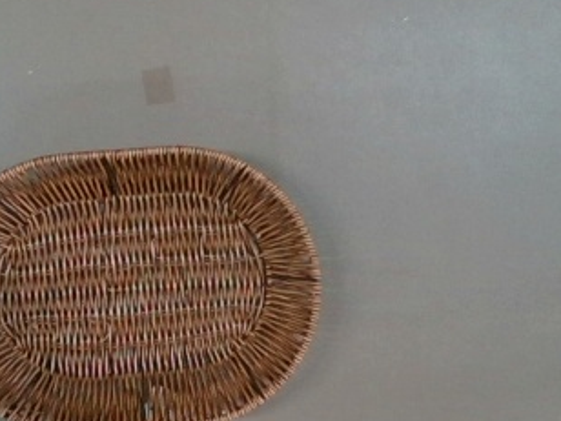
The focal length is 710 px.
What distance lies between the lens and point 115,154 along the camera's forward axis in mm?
533

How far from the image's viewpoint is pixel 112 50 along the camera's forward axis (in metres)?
0.560

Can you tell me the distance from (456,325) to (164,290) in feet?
0.815

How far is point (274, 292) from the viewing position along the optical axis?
57.6 cm

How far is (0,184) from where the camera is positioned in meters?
0.522

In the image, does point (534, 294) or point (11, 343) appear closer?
point (11, 343)

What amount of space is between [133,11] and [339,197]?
22.3cm

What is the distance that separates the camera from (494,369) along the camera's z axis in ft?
2.020

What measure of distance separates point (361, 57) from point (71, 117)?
0.782ft

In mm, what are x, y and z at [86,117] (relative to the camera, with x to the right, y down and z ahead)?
(-156, -74, 561)

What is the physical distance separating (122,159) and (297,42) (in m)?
0.169

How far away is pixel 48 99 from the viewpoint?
0.557 m

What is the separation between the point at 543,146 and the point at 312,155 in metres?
0.193

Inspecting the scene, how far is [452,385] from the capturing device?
613 mm

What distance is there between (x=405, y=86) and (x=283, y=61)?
102mm

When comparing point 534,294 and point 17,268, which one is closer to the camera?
point 17,268

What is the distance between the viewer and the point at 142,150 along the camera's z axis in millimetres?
535

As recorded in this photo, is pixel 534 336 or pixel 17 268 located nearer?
pixel 17 268

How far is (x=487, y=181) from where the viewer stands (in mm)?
604

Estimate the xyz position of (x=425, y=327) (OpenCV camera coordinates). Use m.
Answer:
(0.122, 0.099, 0.607)

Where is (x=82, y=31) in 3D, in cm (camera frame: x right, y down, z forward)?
(-15.7, -14.2, 55.6)
